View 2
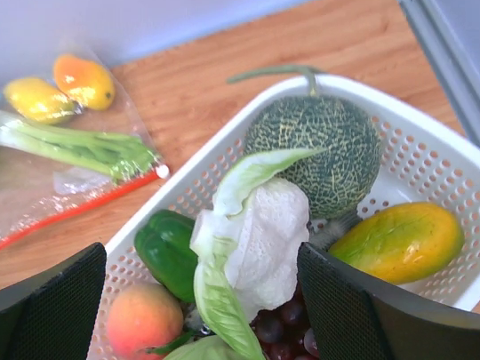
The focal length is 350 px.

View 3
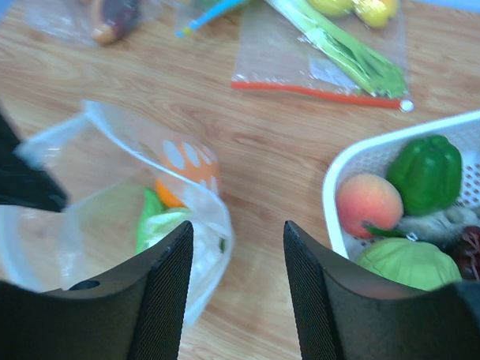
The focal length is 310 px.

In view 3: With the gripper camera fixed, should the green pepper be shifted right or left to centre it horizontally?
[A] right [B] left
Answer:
B
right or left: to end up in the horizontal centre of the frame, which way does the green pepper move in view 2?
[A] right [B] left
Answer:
A
